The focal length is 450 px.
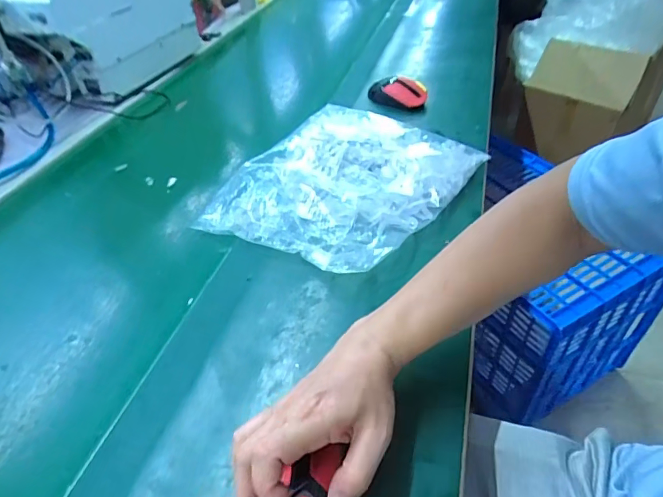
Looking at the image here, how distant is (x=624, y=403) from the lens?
1108 millimetres

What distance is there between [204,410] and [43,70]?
85.2 centimetres

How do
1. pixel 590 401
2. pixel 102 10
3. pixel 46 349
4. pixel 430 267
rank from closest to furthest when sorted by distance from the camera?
pixel 430 267
pixel 46 349
pixel 102 10
pixel 590 401

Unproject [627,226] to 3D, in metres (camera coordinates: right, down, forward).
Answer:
(0.207, -0.015, 0.315)

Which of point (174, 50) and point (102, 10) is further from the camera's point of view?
point (174, 50)

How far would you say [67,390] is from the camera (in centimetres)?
43.7

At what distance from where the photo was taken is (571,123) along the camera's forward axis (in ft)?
4.784

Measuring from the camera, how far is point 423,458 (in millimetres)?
371

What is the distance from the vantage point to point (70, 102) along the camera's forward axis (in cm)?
83.4

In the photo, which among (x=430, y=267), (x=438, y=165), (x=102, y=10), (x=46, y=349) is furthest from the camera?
(x=102, y=10)

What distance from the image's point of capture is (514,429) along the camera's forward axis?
19.22 inches

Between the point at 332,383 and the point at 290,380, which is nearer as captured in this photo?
the point at 332,383

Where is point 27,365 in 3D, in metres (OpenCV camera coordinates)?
(-0.309, 0.119, 0.457)

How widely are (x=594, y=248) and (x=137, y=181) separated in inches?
30.18

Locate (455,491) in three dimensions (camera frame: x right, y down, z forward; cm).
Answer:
(10.0, 19.5, 36.2)

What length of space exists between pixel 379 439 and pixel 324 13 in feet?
5.501

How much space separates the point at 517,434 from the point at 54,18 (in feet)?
3.224

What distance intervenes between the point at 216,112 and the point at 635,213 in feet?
4.163

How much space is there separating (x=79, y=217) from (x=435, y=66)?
809 mm

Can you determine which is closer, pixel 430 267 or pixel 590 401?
pixel 430 267

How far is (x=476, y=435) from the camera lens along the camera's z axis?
0.481 metres

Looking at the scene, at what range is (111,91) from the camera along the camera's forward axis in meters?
0.919

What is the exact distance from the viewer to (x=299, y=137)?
27.51 inches
